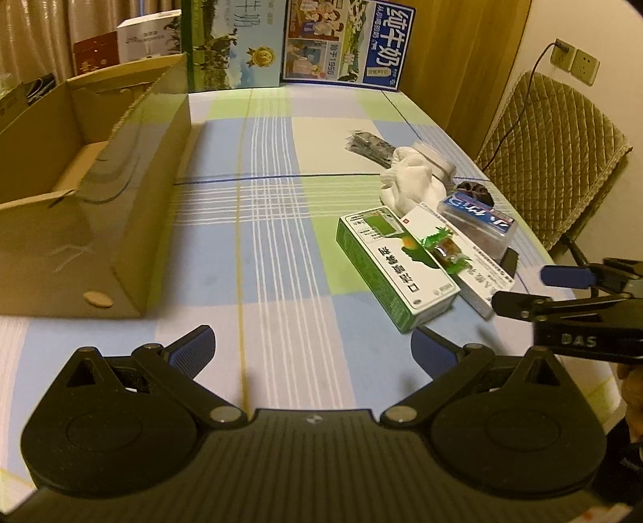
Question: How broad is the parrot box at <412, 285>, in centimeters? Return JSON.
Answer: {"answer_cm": 5.9}

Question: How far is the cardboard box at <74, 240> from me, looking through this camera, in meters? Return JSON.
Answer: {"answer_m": 0.137}

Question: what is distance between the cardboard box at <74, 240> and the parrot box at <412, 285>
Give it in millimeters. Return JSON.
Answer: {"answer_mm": 239}

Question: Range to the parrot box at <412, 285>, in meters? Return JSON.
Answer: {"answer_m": 0.226}

